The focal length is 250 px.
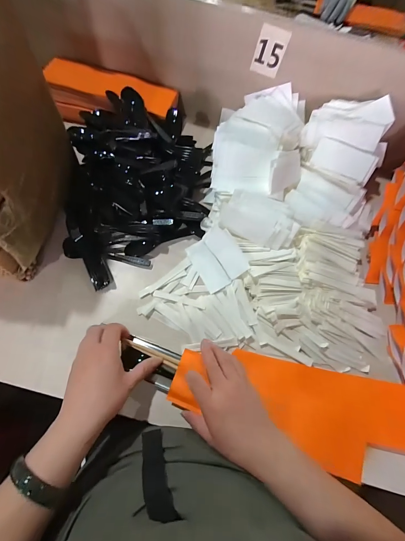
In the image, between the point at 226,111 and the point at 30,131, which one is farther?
the point at 226,111

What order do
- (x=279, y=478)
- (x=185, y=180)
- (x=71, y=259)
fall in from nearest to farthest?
1. (x=279, y=478)
2. (x=71, y=259)
3. (x=185, y=180)

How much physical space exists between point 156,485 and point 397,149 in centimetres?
68.0

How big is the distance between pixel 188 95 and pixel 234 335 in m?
0.515

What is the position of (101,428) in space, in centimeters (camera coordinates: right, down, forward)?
(-11.7, 18.2, 29.2)

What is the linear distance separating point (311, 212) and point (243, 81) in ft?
0.998

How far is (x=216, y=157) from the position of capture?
468 mm

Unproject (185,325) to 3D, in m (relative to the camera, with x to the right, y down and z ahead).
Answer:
(-0.029, 0.092, 0.417)

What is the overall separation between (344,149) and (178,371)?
477mm

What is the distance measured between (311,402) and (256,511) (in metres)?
0.180

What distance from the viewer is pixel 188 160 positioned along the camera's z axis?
0.516 meters

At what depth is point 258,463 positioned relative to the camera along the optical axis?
0.292 m

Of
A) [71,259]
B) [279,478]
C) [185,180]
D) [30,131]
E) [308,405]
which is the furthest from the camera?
[185,180]

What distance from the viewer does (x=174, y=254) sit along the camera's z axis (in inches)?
18.48

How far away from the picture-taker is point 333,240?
0.437 metres

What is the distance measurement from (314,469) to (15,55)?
59.5cm

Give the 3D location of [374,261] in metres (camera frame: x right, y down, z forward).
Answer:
(0.335, -0.018, 0.491)

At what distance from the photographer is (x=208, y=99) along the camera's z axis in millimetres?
550

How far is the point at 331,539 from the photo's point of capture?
0.254 metres

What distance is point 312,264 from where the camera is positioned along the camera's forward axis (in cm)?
43.8

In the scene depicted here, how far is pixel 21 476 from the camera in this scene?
25.5cm

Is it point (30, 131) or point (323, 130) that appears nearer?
point (30, 131)

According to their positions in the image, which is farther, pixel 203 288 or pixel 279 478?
pixel 203 288
